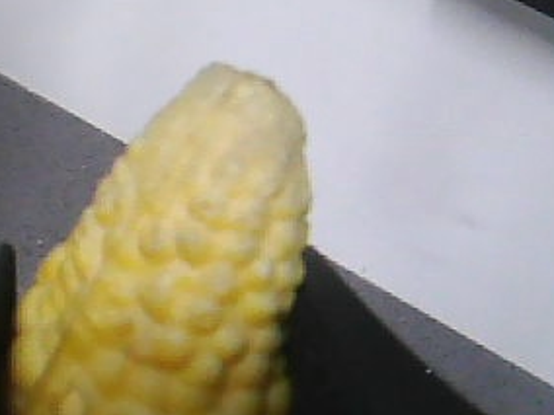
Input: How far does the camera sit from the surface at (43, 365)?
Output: 4.2in
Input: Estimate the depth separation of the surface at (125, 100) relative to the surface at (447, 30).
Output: 4.9in
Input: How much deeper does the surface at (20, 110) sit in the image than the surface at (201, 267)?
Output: 26.8in
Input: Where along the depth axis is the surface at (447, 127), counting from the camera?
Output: 27.5in
